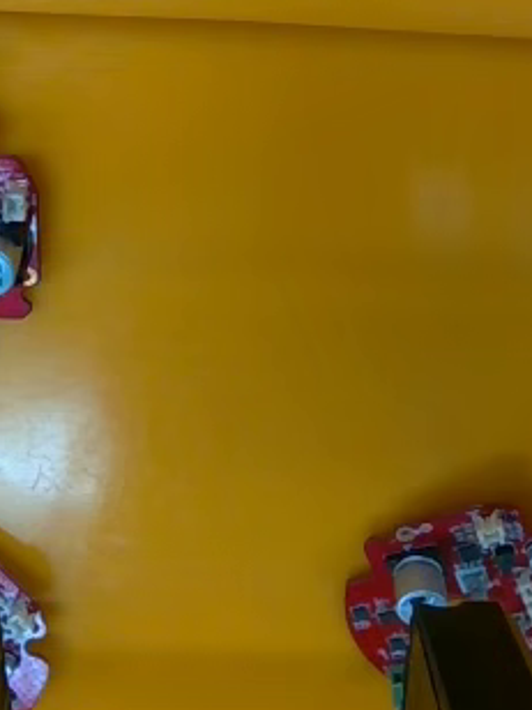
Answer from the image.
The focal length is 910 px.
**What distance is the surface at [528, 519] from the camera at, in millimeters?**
approximately 311 mm

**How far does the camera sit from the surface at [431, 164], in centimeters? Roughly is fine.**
approximately 24 cm

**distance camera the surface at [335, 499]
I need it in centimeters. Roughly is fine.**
approximately 30 cm

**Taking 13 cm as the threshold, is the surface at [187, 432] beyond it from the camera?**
yes

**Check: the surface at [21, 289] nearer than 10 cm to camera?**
no

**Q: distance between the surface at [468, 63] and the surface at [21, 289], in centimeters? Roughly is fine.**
approximately 13 cm

